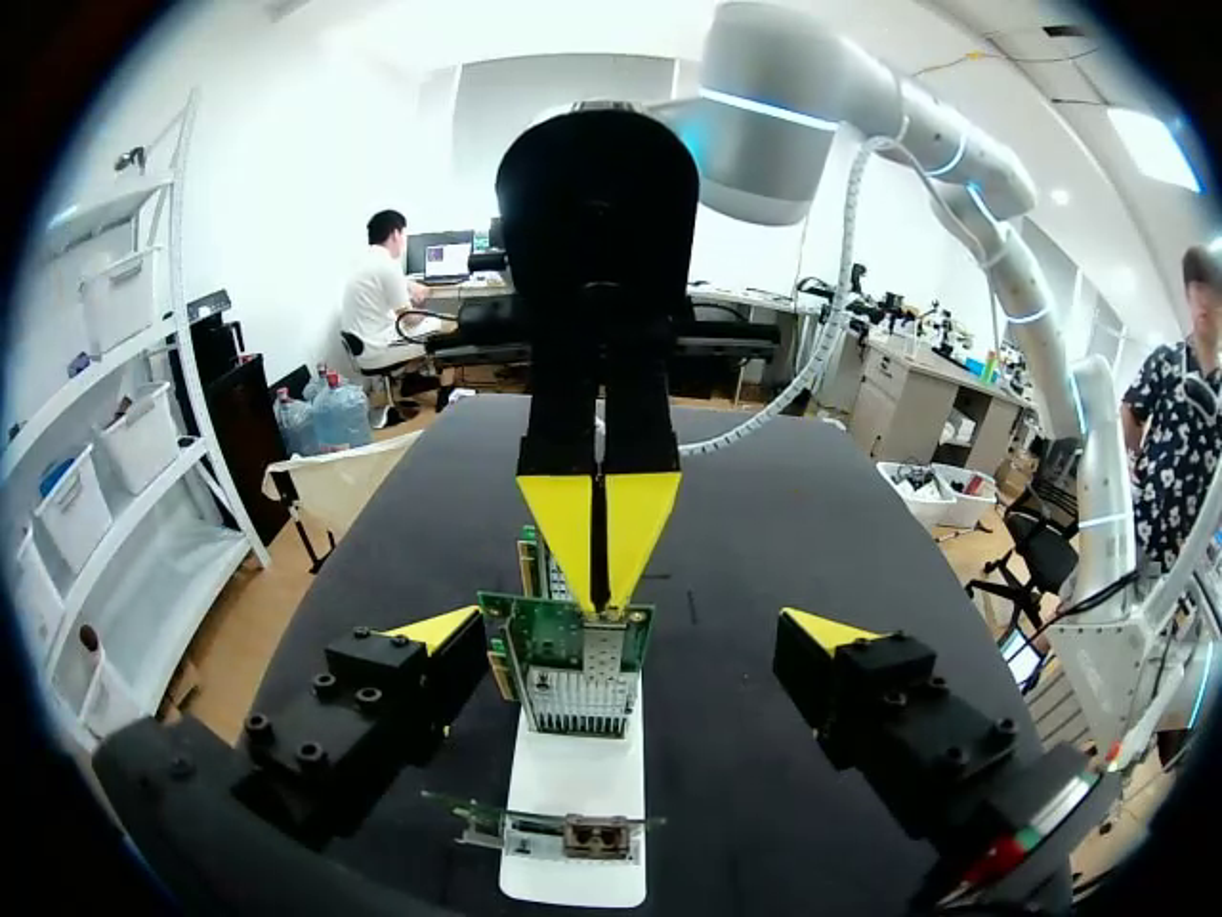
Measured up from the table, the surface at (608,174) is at 28.9 cm.
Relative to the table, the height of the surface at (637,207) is 27.8 cm.
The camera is 26.7 cm above the table.
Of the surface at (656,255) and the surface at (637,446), the surface at (637,446) is lower.
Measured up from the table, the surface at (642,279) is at 25.1 cm.
